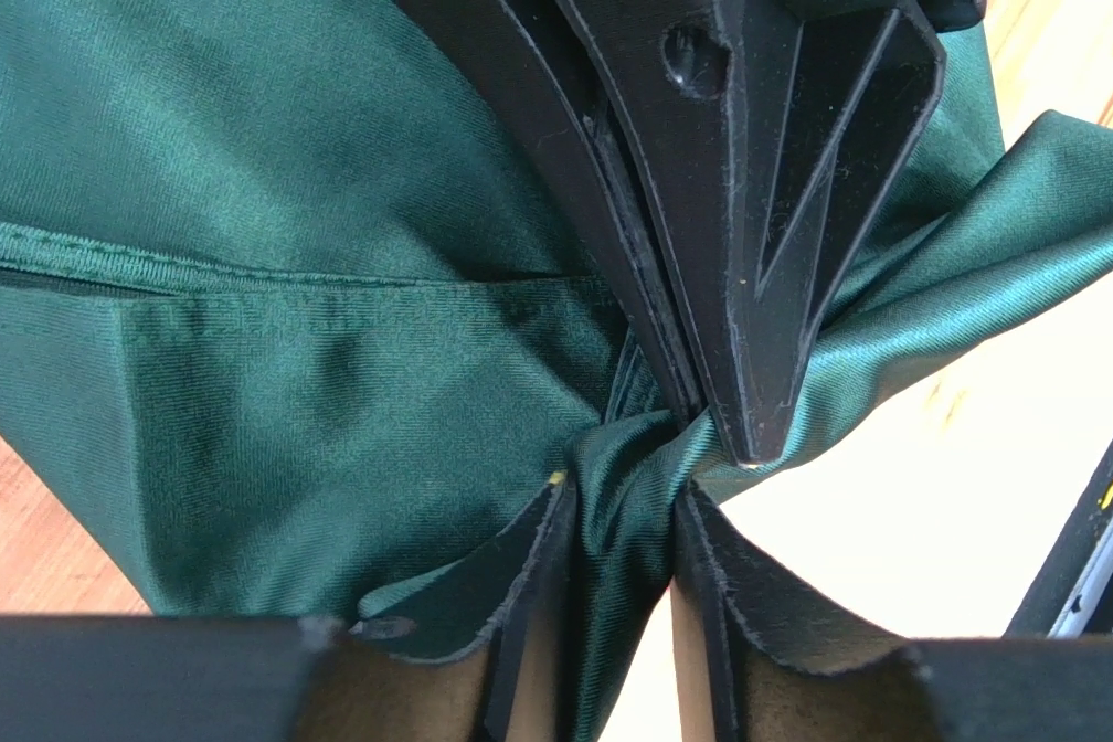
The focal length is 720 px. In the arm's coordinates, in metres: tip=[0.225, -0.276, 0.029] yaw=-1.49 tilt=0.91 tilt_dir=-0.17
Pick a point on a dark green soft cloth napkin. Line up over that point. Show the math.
Dark green soft cloth napkin: pixel (266, 313)
Where the gripper would land: (623, 495)
Offset right in the picture ≈ -0.070 m
Offset up in the picture ≈ 0.037 m
Picture right, in the arm's axes = (cos(yaw), sin(yaw)) = (cos(-1.49), sin(-1.49)) = (0.081, -0.997)
Picture up, in the arm's axes = (-sin(yaw), cos(yaw)) = (0.997, 0.081)
Move = offset right × picture right + offset up × picture up = -0.070 × (0.081, -0.997) + 0.037 × (0.997, 0.081) = (0.031, 0.073) m
Target = tip + move = (0.225, -0.276) + (0.031, 0.073) = (0.256, -0.203) m
Distance to move = √(0.031² + 0.073²) = 0.079 m
Lined up to begin with (within 0.02 m)? 0.079 ≥ 0.02, so no
